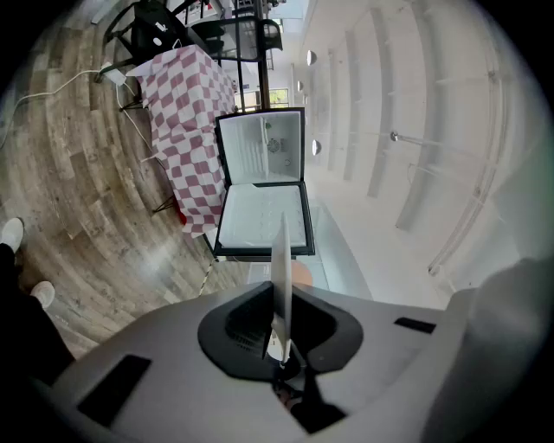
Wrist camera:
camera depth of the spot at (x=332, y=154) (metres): 3.3
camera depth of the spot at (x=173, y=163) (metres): 0.6
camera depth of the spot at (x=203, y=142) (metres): 0.5
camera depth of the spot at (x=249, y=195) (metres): 0.7
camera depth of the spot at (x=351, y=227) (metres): 2.6
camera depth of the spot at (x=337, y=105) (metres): 2.5
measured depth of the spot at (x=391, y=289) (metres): 1.5
